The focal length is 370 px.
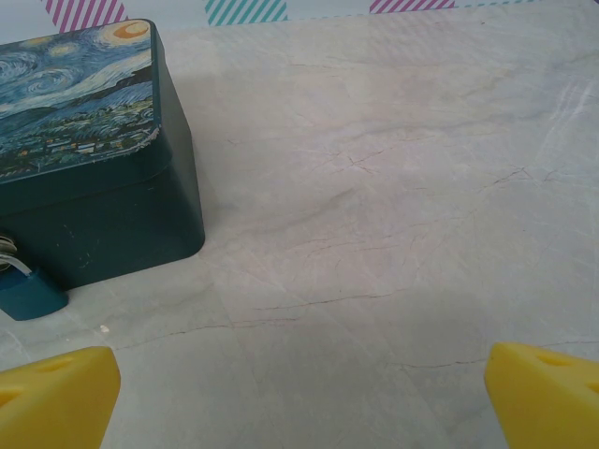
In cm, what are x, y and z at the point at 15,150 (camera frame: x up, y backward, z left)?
(3.0, -14.3, 11.0)

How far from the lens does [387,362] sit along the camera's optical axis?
0.154m

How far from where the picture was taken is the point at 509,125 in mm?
243

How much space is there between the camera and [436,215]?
7.91 inches

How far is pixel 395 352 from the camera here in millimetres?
157

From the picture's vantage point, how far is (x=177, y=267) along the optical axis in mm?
193

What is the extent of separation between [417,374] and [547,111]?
210mm

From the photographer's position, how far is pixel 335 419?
142 millimetres

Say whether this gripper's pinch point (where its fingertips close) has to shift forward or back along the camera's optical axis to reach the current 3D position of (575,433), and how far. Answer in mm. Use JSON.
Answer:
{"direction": "back", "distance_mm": 27}

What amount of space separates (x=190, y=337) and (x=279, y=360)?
0.043 meters

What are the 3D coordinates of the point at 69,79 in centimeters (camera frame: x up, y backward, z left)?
(7.1, -17.6, 10.9)

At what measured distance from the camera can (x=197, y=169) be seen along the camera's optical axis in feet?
0.792

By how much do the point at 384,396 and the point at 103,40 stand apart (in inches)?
8.97

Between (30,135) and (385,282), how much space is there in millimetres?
168

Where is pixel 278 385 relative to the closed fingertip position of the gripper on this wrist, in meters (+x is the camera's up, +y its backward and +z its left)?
(-0.031, -0.059, 0.008)

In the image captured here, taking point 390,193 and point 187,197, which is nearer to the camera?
point 187,197

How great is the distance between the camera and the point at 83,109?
158 mm

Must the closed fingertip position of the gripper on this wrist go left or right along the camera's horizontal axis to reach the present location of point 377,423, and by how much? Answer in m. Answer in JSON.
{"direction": "right", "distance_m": 0.030}

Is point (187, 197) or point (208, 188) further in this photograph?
point (208, 188)

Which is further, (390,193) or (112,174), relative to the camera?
(390,193)

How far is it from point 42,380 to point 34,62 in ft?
0.612

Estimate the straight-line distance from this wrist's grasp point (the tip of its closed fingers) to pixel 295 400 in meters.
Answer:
0.065

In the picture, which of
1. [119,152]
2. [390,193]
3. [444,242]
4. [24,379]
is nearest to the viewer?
[24,379]

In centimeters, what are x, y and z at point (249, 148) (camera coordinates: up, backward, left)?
(5.3, -25.0, 3.1)

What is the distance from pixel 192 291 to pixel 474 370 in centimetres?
13.2

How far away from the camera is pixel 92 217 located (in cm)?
15.7

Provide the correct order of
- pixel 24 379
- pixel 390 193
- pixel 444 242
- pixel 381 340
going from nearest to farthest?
pixel 24 379 < pixel 381 340 < pixel 444 242 < pixel 390 193
